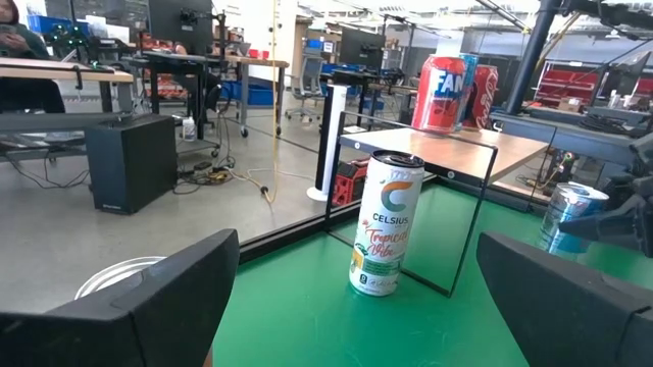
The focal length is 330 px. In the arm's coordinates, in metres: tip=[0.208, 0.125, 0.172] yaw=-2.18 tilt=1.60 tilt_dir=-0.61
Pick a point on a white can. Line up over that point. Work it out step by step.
White can: pixel (395, 168)
Spot straight below the gripper: below the picture
Error right in the picture: about 0.055 m
Error up in the picture: about 0.203 m
Picture right, in the arm's axes = (cos(yaw), sin(yaw)) = (cos(-2.18), sin(-2.18)) = (-0.572, -0.820)
Picture up, in the arm's axes = (-sin(yaw), cos(yaw)) = (0.820, -0.572)
Move = error right * picture right + error up * picture up = 0.055 * (-0.572, -0.820) + 0.203 * (0.820, -0.572) = (0.135, -0.161) m
Target = tip + move = (0.208, 0.125) + (0.135, -0.161) = (0.343, -0.036) m
Length of the move = sqrt(0.135^2 + (-0.161)^2) = 0.210 m
Lined up before moving (within 0.02 m)? 0.210 >= 0.02, so no
